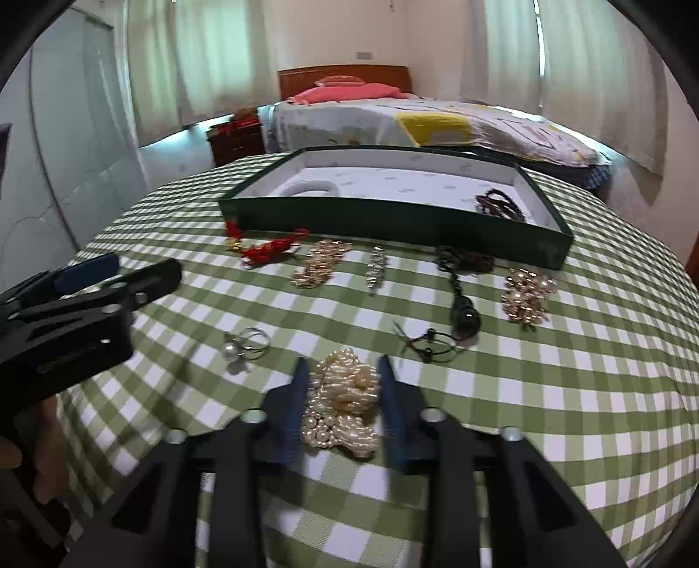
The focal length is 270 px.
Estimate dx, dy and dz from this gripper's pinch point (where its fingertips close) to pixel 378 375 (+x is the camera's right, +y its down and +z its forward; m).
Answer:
(0.014, -0.005, -0.021)

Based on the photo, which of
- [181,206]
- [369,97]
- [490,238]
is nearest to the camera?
[490,238]

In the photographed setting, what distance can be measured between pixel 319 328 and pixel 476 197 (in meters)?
0.211

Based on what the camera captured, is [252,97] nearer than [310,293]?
No

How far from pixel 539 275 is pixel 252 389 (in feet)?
0.692

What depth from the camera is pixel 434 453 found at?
63 mm

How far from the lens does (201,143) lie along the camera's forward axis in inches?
73.03

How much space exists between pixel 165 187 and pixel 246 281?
507 millimetres

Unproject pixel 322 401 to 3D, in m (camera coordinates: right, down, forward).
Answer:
(-0.008, 0.043, 0.108)

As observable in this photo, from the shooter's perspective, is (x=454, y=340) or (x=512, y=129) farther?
(x=512, y=129)

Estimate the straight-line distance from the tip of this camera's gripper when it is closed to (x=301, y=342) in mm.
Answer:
30

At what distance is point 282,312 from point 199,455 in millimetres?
107

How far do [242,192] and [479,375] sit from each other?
27.8 cm

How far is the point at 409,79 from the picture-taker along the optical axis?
2.004 metres

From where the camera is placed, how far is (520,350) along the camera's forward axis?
0.123 m

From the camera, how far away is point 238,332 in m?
0.152

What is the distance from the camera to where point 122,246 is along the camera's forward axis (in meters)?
0.286

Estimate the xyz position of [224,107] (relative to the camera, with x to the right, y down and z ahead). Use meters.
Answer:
(-0.992, -1.637, 1.676)

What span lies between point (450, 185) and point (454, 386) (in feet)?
0.872

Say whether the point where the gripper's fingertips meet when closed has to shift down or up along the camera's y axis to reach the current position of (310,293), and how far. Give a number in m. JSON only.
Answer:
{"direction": "up", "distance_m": 0.041}

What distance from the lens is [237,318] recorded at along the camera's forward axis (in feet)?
0.527

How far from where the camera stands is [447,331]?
139 mm

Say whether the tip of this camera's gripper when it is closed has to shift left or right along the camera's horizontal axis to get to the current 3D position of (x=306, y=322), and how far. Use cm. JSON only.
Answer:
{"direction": "left", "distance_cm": 2.1}

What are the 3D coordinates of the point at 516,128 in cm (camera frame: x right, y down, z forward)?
(63.2, -62.3, 66.1)

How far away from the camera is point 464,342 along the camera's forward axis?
0.132m

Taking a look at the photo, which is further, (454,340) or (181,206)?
(181,206)

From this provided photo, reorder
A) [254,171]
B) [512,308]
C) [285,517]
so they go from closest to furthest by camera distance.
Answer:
1. [285,517]
2. [512,308]
3. [254,171]
